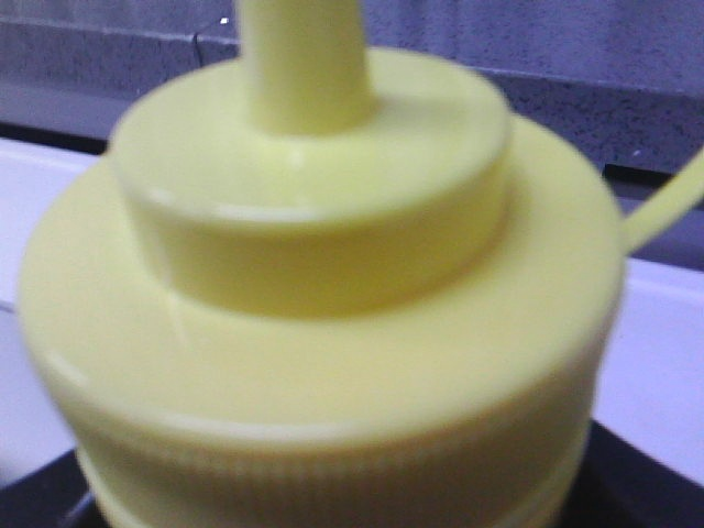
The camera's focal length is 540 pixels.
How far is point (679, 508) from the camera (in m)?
0.06
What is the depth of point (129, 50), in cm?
31.8
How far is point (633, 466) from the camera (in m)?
0.07
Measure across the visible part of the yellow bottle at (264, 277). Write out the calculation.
Real size: about 7.5 cm
Edge pixels: (69, 190), (587, 421)
Size in the image = sqrt((587 - 69)^2 + (421 - 190)^2) = 567 px
